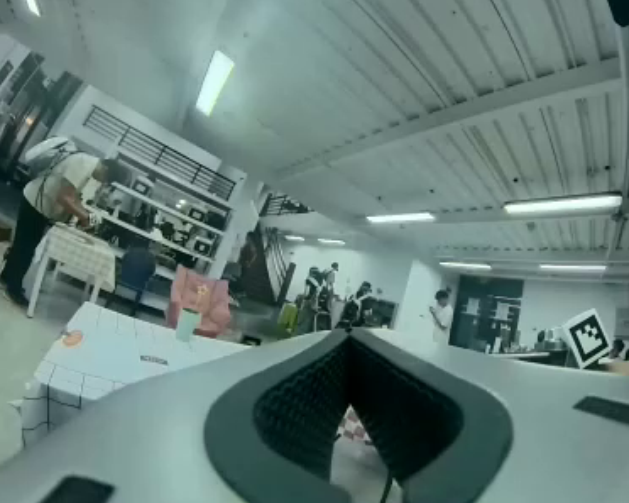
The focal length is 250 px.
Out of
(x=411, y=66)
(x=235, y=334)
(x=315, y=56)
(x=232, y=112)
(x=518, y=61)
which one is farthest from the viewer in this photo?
(x=235, y=334)

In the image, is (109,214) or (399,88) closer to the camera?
(399,88)

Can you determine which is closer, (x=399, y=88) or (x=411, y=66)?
(x=411, y=66)

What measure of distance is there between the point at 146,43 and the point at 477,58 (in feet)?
11.179

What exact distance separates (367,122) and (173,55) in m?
2.384

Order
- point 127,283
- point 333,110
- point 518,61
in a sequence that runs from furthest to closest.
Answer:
point 127,283, point 333,110, point 518,61

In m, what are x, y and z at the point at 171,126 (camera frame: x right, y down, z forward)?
(-2.711, -2.225, 4.144)

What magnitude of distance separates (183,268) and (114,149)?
6.384ft

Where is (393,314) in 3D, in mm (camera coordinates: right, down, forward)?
(1541, 1277, 4977)

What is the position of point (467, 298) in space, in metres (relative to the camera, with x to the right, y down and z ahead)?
(3.408, 1.161, 5.241)

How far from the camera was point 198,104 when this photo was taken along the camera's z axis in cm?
247.0

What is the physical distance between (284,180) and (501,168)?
337.5 cm

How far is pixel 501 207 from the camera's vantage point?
3.087m

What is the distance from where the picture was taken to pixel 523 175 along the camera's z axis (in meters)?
2.270

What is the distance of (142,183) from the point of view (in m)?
3.199

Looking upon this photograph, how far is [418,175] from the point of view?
10.209 feet

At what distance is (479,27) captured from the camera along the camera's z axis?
1.074 m

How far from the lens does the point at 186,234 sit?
3.746m

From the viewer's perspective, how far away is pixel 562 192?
2.205 m

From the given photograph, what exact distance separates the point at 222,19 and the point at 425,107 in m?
1.923

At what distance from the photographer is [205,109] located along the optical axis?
8.350ft

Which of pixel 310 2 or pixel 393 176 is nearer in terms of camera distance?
pixel 310 2

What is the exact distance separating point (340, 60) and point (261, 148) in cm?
238.4
